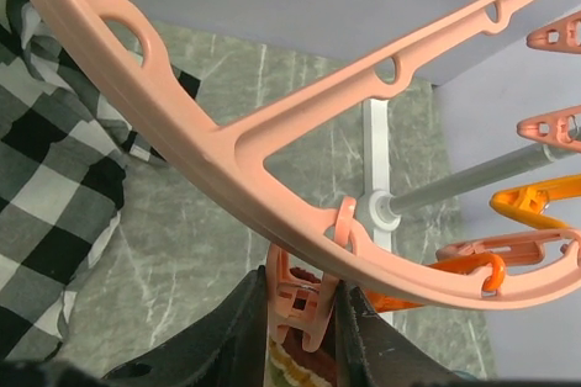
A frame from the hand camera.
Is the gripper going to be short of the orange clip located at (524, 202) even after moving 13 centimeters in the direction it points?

no

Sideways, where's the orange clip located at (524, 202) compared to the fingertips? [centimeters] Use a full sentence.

Relative to the jaws, the side-to-side position of the orange clip located at (524, 202) is 10.1 centimeters to the right.

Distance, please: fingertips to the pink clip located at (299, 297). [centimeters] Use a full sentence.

The pink clip located at (299, 297) is located 0.6 centimeters from the end effector's fingertips.

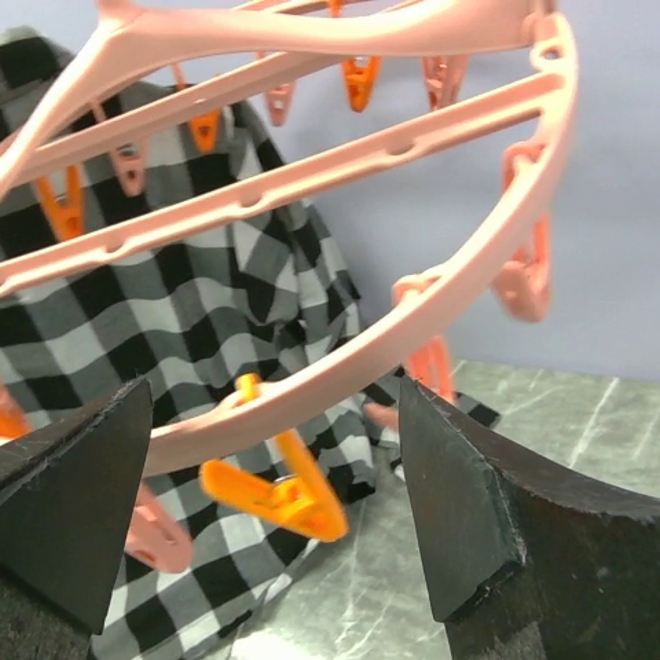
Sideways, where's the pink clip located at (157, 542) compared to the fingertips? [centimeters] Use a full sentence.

Relative to the jaws, the side-to-side position of the pink clip located at (157, 542) is 4.3 centimeters to the left.

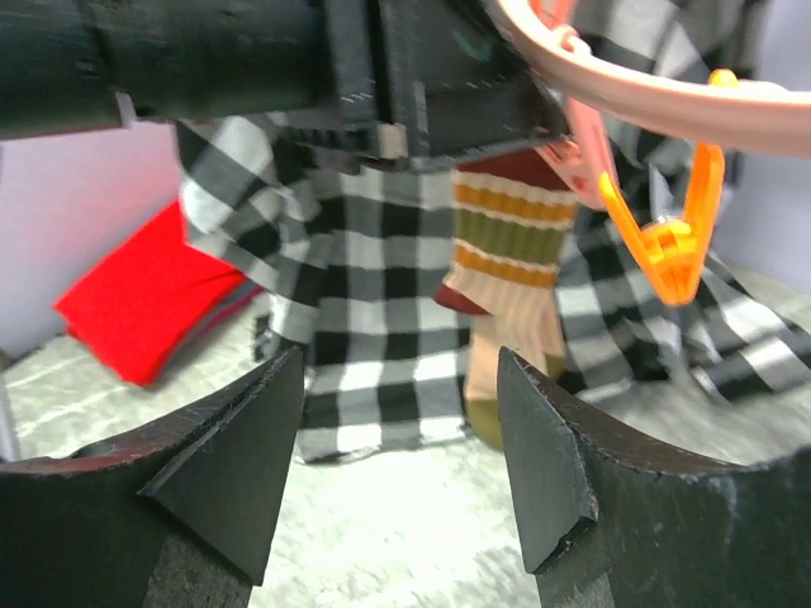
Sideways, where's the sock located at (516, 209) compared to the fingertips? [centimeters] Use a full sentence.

Relative to the jaws, the side-to-side position of the sock located at (516, 209) is 6.4 centimeters to the right.

